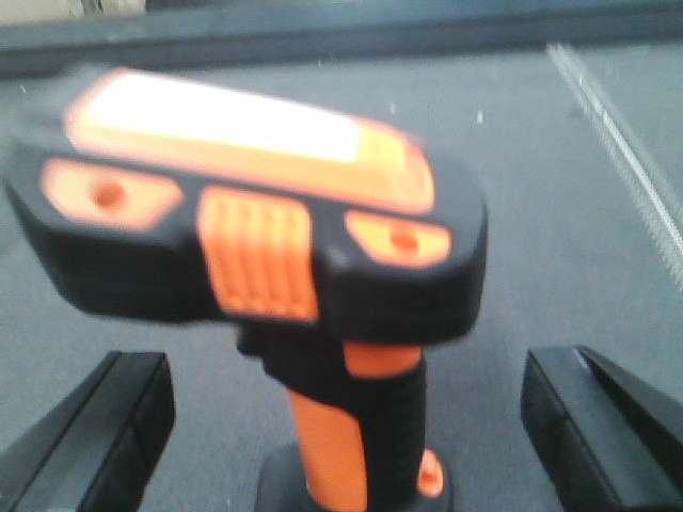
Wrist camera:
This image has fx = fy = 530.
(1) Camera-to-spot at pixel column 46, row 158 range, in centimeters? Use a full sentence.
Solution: Looking through the camera, the spot at pixel column 46, row 158 is about 11.0 centimeters away.
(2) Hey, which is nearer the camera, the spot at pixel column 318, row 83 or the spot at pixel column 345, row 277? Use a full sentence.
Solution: Checking the spot at pixel column 318, row 83 against the spot at pixel column 345, row 277, the one with less depth is the spot at pixel column 345, row 277.
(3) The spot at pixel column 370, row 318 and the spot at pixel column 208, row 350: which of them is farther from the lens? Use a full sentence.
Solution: Of the spot at pixel column 370, row 318 and the spot at pixel column 208, row 350, the one farther from the camera is the spot at pixel column 208, row 350.
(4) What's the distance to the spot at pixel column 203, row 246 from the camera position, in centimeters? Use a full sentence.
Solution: The camera sees the spot at pixel column 203, row 246 at a depth of 10.8 centimeters.
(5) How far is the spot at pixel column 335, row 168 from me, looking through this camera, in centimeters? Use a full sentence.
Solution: The spot at pixel column 335, row 168 has a depth from the camera of 12.0 centimeters.
